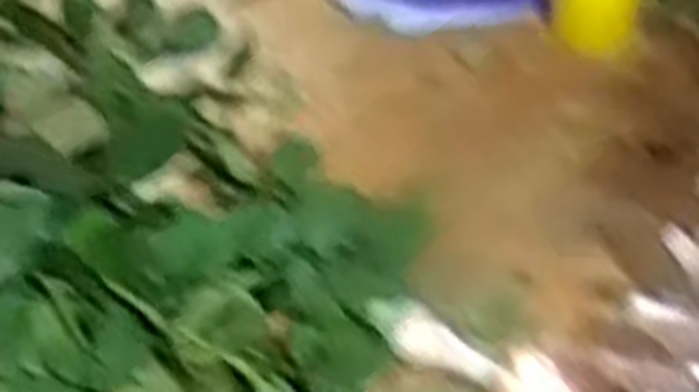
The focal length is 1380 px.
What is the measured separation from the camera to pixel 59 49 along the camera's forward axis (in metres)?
1.06

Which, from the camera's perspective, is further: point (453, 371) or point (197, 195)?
point (197, 195)

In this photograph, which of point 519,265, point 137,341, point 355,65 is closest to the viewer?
point 137,341

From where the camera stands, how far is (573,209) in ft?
3.16

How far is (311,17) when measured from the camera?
1.12 metres

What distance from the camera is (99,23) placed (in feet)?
3.53

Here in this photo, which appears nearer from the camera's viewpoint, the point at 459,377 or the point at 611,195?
the point at 459,377

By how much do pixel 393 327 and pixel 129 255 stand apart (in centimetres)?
16.9

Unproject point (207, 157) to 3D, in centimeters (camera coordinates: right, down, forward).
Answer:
(-9.9, -2.7, 96.0)

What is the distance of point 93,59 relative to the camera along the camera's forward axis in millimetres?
1060

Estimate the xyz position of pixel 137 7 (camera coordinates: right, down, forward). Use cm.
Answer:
(-16.5, -14.8, 106.8)

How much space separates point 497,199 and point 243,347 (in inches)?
9.41

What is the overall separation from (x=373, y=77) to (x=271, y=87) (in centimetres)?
7.8

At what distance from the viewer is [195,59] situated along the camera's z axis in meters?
1.09

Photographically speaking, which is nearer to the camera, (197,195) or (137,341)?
(137,341)

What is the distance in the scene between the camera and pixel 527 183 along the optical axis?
0.99m

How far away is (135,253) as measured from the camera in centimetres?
83.8

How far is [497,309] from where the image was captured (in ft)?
2.85

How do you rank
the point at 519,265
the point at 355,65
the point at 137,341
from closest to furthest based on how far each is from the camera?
the point at 137,341 → the point at 519,265 → the point at 355,65

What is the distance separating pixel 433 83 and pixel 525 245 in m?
0.17

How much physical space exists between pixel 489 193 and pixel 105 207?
0.872 feet

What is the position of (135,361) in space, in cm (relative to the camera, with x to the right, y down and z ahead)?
(-12.8, 9.9, 81.5)

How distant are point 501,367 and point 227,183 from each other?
0.797ft
